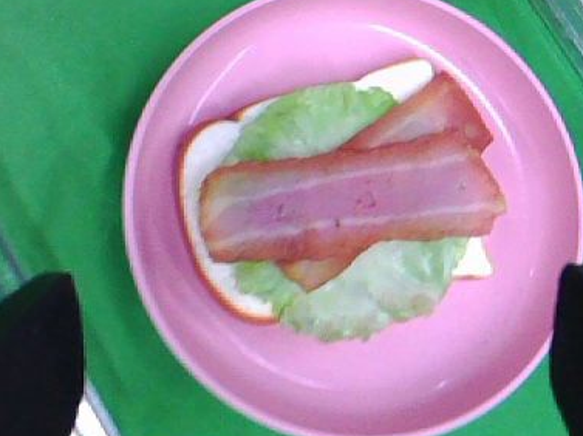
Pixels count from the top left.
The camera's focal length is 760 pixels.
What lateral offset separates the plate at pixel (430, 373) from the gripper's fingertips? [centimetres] 5.5 centimetres right
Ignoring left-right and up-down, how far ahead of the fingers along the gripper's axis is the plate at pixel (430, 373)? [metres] 0.184 metres
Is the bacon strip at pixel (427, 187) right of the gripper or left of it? Right
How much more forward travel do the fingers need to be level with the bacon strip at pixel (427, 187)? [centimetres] 20.3 centimetres
